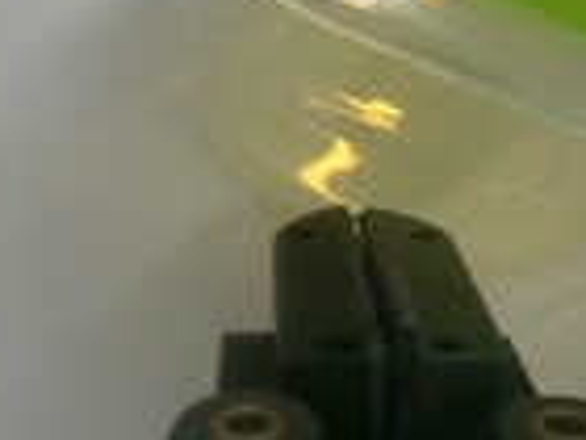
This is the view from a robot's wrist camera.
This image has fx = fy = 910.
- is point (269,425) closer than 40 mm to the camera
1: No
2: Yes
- 1
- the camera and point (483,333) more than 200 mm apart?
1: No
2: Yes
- 1
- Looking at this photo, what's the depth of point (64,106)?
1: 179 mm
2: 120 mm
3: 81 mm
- 2
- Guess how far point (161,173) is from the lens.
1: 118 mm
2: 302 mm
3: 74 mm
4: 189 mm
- 1
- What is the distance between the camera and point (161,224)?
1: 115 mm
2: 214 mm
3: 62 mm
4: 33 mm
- 1
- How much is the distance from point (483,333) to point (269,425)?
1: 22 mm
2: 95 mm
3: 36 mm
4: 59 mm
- 1
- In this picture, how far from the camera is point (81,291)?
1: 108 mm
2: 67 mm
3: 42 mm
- 1
